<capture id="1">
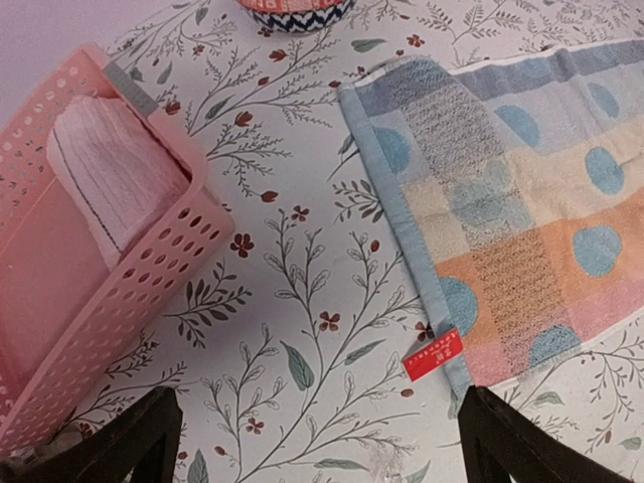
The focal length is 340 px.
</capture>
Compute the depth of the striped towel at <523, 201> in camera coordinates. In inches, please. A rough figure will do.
9 inches.

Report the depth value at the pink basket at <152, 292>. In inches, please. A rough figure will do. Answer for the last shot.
8 inches.

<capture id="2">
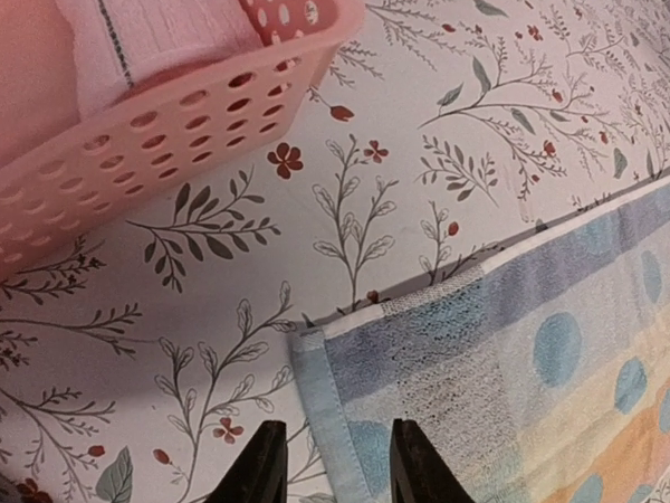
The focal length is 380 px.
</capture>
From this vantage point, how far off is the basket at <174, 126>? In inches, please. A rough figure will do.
4 inches.

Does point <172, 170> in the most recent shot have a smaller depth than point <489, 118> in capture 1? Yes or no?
Yes.

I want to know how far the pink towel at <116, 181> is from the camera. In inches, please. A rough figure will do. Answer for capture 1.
7 inches.

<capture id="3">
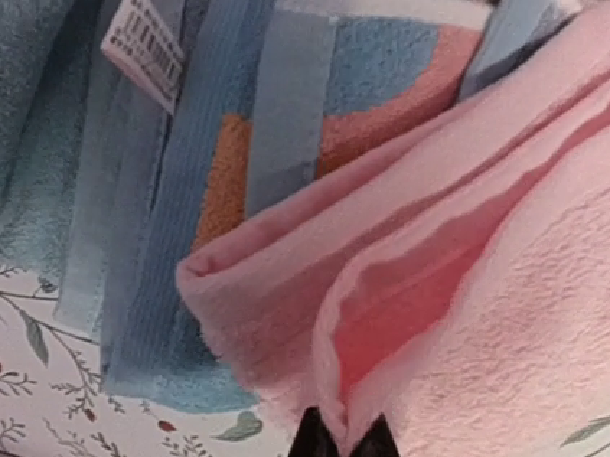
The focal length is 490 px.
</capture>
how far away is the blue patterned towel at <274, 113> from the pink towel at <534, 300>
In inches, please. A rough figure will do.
3 inches.

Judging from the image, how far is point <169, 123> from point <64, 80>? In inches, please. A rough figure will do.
2 inches.

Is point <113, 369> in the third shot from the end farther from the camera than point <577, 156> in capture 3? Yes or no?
Yes.

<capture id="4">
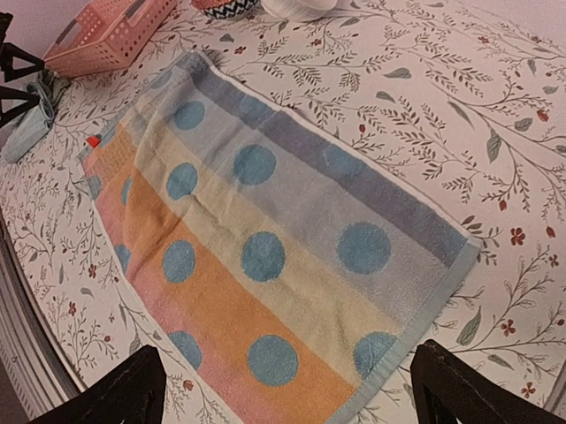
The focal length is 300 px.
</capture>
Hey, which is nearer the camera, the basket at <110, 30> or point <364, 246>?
Point <364, 246>.

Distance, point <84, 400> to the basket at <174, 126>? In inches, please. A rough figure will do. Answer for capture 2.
5 inches.

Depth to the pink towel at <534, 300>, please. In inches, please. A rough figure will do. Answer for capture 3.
4 inches.

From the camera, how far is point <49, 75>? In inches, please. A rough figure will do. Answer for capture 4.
20 inches.

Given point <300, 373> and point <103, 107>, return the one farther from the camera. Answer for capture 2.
Point <300, 373>.

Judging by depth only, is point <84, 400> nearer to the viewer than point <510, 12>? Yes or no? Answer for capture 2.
Yes.

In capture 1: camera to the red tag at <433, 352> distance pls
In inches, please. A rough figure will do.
8 inches.

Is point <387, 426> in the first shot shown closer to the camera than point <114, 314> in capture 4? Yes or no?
Yes.

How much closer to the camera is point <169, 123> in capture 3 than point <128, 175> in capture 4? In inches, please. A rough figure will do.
9 inches.

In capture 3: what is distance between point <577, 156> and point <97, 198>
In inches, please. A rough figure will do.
5 inches.

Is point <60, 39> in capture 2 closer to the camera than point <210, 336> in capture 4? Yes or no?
Yes.

